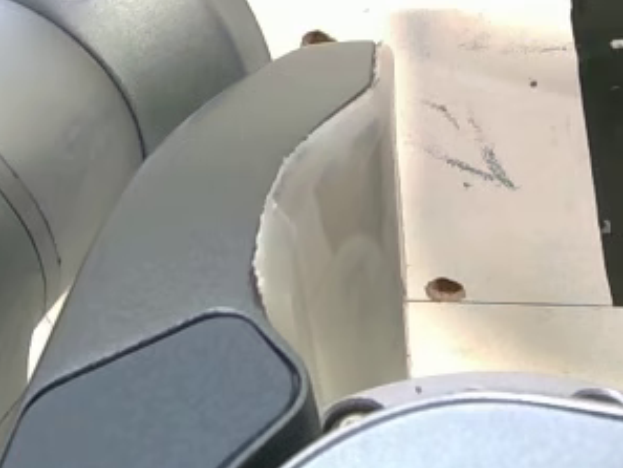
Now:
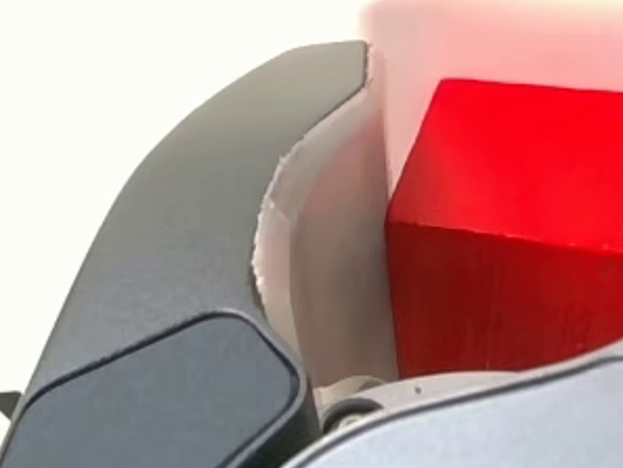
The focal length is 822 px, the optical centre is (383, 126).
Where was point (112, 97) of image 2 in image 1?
out of view
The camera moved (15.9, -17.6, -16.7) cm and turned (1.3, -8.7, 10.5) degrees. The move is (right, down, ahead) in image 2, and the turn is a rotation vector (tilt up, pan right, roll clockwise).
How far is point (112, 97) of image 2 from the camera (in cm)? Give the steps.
Same point in image 1: out of view, so can't triangulate
Depth ≈ 17.9 cm
